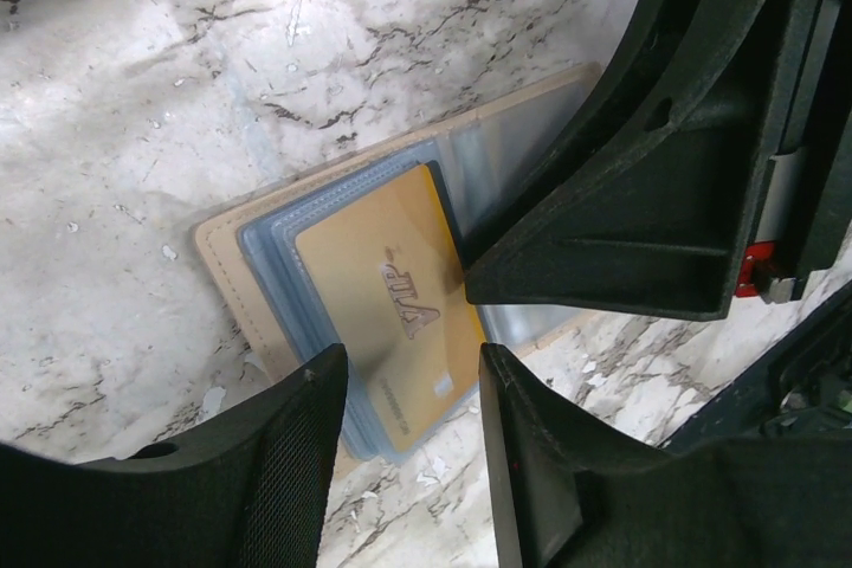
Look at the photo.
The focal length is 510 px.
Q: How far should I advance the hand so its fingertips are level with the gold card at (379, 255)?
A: Approx. 3.3 cm
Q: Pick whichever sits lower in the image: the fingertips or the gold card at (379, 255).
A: The fingertips
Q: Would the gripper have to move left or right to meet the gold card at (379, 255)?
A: Left
